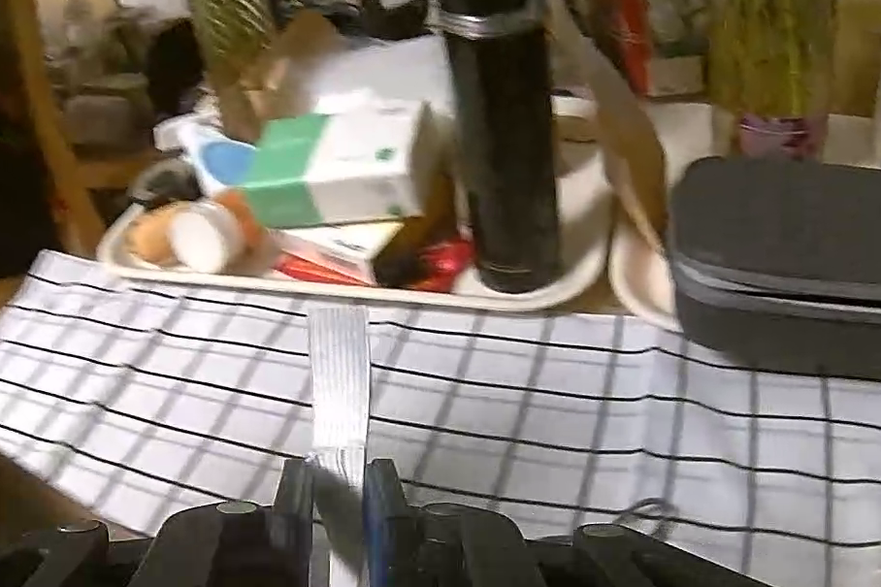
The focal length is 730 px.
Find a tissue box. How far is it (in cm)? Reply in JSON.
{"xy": [356, 165], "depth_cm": 50.9}
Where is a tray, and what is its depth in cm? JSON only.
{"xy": [582, 183], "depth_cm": 58.3}
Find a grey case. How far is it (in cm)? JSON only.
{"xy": [798, 266], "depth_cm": 34.3}
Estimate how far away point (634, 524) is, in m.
0.34
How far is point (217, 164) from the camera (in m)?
0.66
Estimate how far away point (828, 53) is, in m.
0.45
